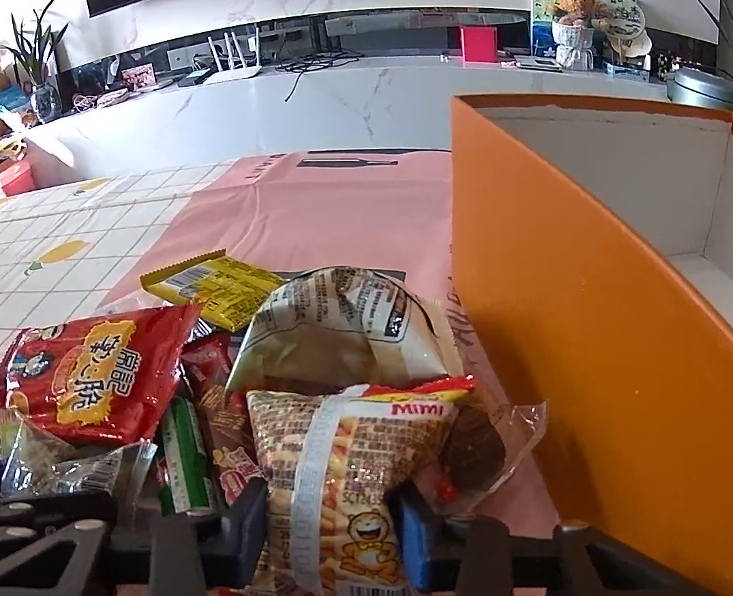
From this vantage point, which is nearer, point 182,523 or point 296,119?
point 182,523

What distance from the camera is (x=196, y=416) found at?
21.5 cm

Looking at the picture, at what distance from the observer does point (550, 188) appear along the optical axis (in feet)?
0.530

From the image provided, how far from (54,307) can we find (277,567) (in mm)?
317

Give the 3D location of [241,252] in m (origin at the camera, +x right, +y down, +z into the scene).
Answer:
(-0.091, -0.034, 0.367)

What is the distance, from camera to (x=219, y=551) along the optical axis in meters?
0.082

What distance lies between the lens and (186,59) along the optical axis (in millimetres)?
1837

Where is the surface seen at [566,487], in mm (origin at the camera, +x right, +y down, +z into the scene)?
(76, 69, 173)

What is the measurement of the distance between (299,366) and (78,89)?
7.921 feet

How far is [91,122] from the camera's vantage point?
1769mm

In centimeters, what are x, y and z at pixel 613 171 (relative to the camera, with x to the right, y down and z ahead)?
(15.3, -8.3, 28.7)

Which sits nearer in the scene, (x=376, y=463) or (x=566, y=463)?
(x=376, y=463)

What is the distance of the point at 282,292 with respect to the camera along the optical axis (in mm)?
205

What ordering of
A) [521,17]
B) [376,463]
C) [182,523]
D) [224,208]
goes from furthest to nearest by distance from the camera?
[521,17] > [224,208] > [376,463] > [182,523]

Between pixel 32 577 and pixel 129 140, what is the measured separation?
6.727ft

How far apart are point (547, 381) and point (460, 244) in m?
0.112

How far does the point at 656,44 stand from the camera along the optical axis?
1501mm

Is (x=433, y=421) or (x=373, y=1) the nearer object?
(x=433, y=421)

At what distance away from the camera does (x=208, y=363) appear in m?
0.243

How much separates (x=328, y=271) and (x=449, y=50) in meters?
1.817

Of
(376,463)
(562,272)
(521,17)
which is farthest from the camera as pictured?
(521,17)

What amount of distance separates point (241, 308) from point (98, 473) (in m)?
0.130

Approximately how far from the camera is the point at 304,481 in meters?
0.119
